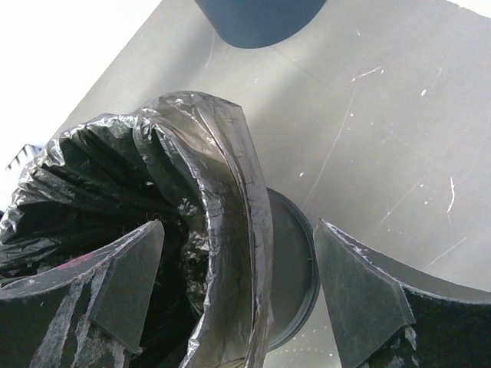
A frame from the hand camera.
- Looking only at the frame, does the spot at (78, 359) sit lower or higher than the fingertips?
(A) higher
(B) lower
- B
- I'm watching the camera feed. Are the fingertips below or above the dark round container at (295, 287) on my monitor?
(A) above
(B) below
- A
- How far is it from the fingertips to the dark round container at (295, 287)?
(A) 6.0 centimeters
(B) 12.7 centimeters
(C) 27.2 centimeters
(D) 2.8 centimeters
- C
